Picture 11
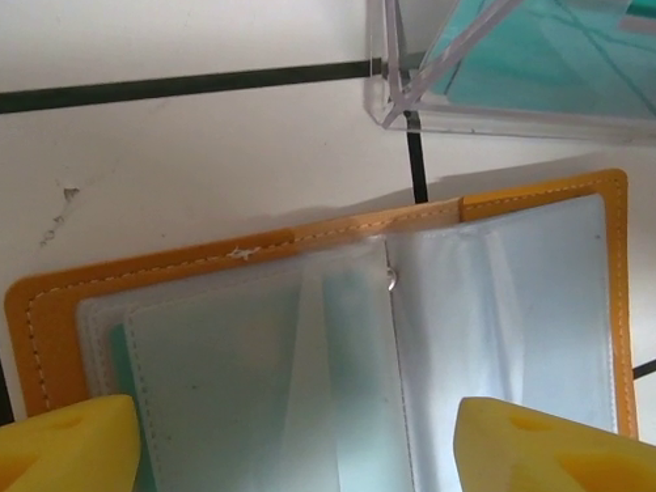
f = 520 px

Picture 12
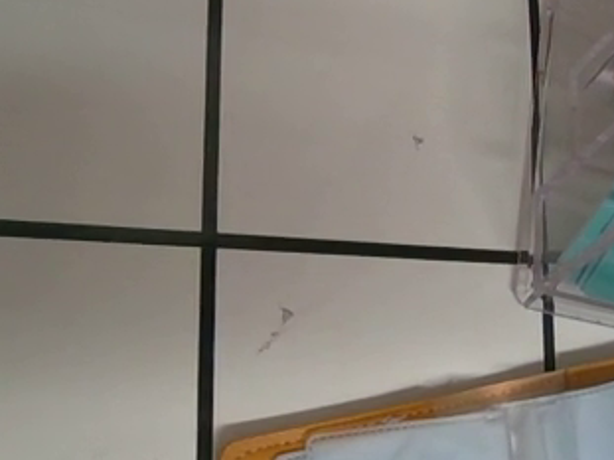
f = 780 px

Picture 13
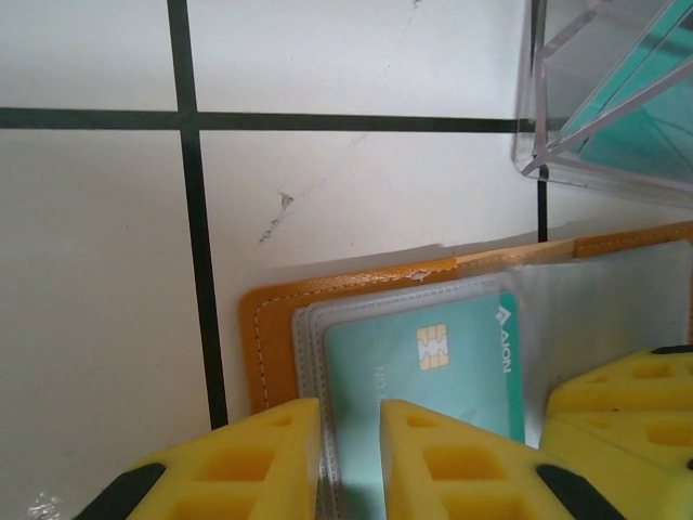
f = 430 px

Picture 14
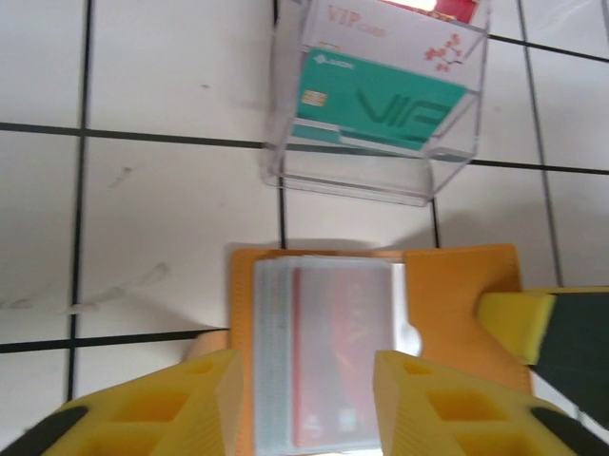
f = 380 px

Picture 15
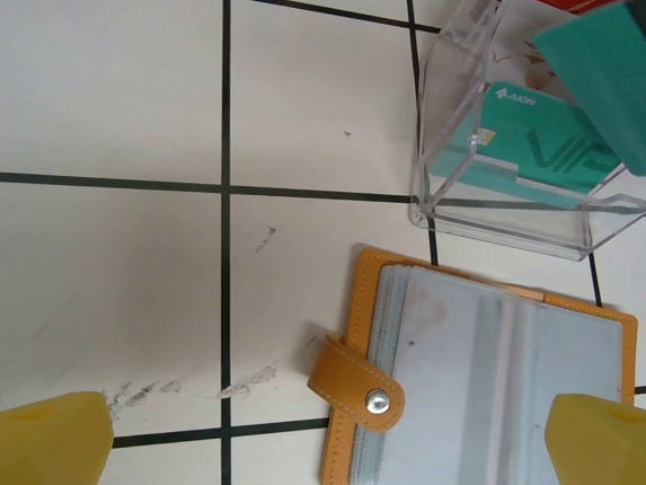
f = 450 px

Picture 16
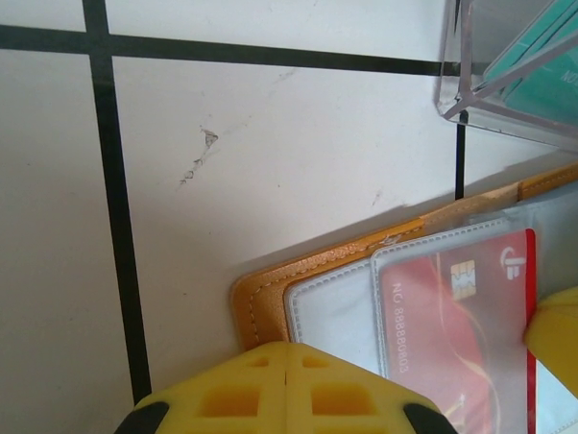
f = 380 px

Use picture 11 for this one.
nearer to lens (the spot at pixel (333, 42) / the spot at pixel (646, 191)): spot at pixel (333, 42)
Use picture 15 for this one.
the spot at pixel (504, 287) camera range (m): 0.222
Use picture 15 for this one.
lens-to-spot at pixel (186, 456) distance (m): 0.167
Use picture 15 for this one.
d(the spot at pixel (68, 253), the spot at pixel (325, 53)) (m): 0.150
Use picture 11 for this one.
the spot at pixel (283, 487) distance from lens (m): 0.110
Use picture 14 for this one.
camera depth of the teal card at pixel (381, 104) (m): 0.196
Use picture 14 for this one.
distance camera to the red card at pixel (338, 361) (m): 0.193
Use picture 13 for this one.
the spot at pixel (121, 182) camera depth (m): 0.087
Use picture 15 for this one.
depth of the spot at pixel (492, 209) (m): 0.227
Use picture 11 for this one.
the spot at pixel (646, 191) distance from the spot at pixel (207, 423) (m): 0.147
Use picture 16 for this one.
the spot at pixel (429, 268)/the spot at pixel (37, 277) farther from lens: spot at pixel (429, 268)
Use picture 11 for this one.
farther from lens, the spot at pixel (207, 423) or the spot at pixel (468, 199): spot at pixel (468, 199)
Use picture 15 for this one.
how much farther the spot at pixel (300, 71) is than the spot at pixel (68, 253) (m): 0.048
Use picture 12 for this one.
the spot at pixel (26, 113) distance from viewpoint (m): 0.186
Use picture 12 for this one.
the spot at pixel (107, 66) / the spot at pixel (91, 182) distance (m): 0.029
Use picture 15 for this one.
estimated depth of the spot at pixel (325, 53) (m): 0.225
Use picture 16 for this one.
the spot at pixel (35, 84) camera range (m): 0.067
